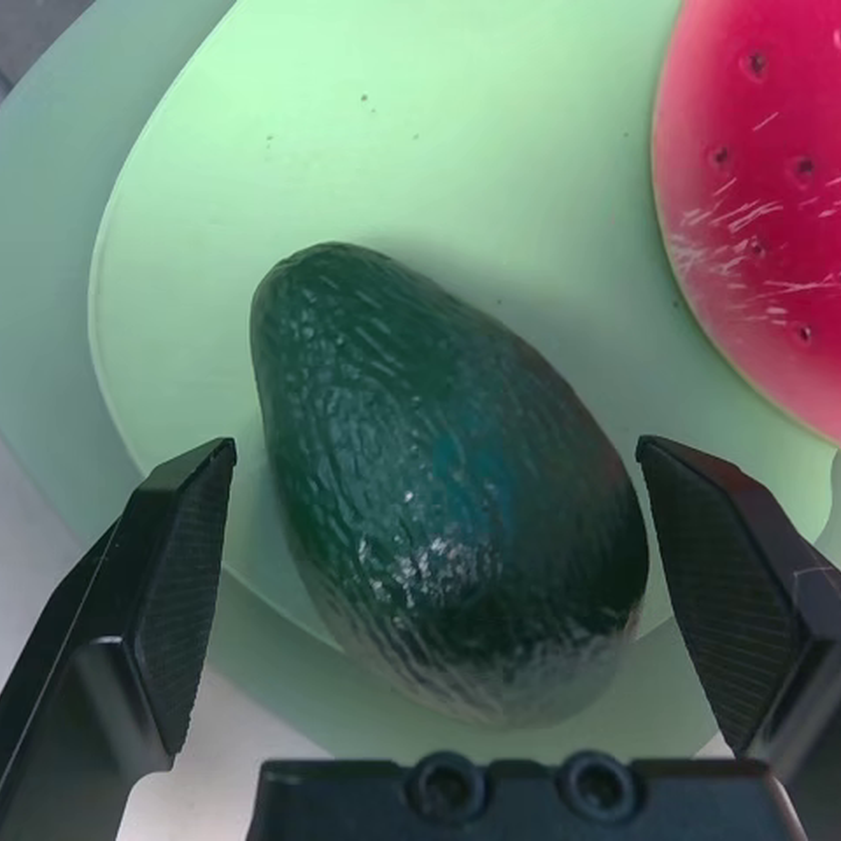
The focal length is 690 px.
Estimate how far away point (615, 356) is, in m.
0.163
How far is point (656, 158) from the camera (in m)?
0.152
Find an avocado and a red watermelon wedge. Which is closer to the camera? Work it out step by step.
Avocado: pixel (466, 533), depth ≈ 9.8 cm
Red watermelon wedge: pixel (801, 149), depth ≈ 12.5 cm
Compare the depths: 9.8 < 12.5
Closer to the camera: avocado
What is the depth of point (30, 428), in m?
0.141
